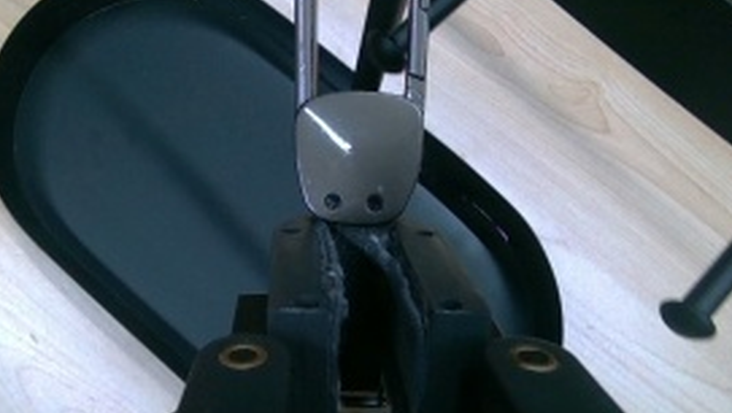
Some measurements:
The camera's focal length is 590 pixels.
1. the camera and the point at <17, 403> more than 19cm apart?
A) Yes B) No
A)
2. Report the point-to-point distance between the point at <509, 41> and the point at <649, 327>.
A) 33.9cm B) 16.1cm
B)
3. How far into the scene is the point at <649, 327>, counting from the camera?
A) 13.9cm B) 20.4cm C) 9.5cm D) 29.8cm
D)
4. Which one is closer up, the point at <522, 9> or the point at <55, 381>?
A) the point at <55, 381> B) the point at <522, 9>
A)
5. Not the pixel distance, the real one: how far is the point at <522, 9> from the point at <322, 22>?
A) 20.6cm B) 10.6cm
B)
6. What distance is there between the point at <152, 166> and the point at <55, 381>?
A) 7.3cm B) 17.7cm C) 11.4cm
C)
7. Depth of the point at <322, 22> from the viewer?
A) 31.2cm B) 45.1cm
A)
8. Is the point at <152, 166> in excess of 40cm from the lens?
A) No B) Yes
A)
